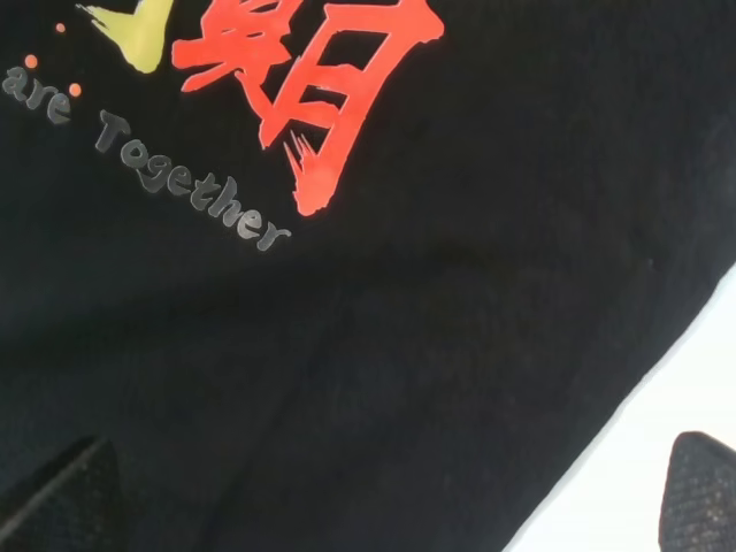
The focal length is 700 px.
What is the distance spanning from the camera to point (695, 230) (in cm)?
22.1

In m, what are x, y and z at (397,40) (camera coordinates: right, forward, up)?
(0.008, 0.214, 0.073)

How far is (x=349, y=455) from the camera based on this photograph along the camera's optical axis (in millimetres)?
241

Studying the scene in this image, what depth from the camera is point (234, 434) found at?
0.246 metres

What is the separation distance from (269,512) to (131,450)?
0.054 m

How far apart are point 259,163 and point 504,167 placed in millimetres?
79

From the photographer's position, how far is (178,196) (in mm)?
234

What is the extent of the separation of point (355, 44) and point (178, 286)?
3.90 inches

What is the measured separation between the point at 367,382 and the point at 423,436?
2.6 cm

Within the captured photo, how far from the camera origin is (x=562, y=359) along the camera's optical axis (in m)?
0.232

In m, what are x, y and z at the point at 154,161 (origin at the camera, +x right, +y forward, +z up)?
(-0.071, 0.232, 0.039)

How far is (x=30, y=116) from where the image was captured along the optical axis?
9.12 inches

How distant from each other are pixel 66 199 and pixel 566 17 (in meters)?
0.170

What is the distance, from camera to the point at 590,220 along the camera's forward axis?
223 mm

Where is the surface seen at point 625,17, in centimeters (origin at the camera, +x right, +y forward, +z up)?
(7.4, 20.6, 7.6)

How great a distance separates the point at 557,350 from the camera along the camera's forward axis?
9.10 inches

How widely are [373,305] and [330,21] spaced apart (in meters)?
0.091

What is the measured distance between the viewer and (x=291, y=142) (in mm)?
226
